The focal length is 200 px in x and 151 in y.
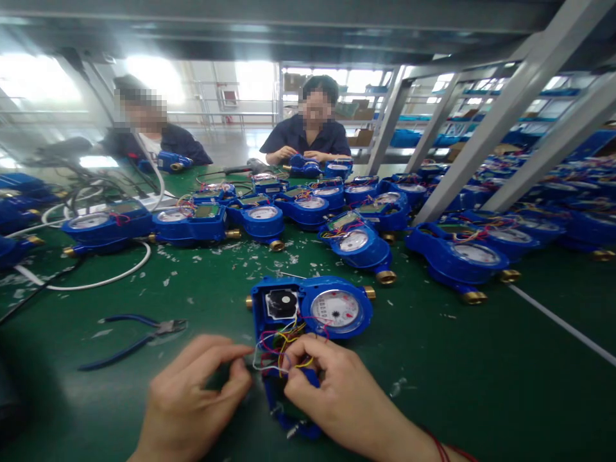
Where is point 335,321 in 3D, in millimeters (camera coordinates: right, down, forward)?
(32, 149, 251)

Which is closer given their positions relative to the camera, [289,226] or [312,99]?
[289,226]

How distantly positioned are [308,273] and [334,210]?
0.247 m

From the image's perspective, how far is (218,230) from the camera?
1.272 feet

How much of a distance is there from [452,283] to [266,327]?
332 mm

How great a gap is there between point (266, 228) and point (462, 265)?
0.341m

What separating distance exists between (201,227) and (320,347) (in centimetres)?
33.2

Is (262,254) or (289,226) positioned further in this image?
(289,226)

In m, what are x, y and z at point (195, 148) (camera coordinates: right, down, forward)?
(-0.644, -0.628, 1.059)

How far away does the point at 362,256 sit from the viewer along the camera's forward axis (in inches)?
13.90

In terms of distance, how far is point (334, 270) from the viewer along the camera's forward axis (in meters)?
0.411

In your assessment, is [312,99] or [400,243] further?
[312,99]

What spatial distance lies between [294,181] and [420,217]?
1.794 feet

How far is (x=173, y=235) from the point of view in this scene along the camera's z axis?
38.5 cm

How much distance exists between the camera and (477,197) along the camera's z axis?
589 millimetres

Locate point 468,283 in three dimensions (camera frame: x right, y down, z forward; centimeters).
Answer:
(27.0, 11.9, 37.1)

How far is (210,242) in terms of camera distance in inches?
17.98

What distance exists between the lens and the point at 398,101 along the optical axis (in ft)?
1.850

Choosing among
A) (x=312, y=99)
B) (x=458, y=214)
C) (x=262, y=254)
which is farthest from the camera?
(x=312, y=99)

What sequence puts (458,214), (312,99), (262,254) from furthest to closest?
(312,99) > (458,214) > (262,254)

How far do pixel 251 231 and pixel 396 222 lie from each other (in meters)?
0.320

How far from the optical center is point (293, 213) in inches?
19.04

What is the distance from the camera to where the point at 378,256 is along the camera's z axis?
0.363 m
